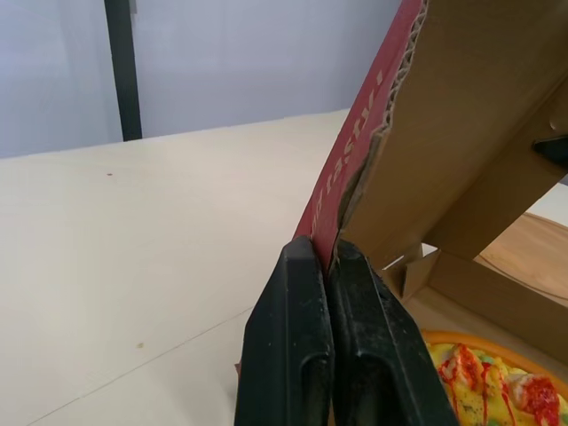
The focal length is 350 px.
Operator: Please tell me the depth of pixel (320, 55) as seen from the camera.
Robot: about 0.841 m
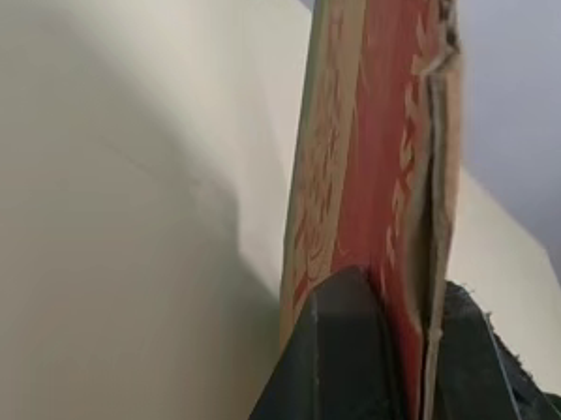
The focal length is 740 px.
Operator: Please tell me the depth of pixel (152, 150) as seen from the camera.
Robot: about 0.357 m
